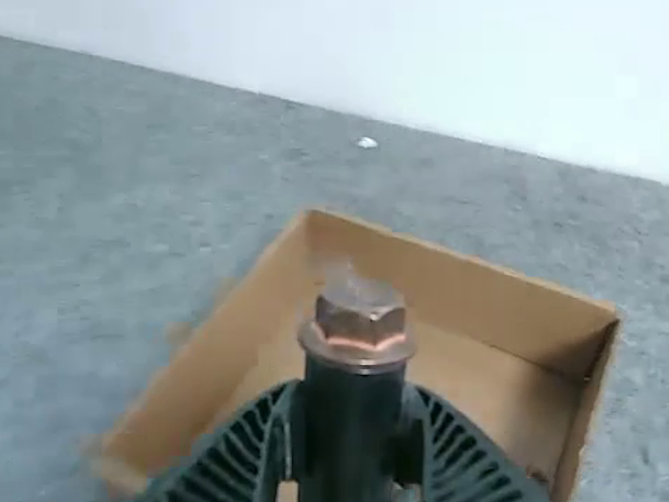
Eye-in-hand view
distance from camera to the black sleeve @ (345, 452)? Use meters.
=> Approx. 0.114 m
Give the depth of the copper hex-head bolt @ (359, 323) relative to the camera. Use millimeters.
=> Approx. 107 mm
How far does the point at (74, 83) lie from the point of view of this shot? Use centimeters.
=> Approx. 50.5 cm
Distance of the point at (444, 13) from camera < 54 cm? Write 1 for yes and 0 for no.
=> 1
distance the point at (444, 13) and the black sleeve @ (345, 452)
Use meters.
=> Approx. 0.346 m
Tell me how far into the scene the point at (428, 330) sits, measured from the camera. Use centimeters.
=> Approx. 31.6 cm
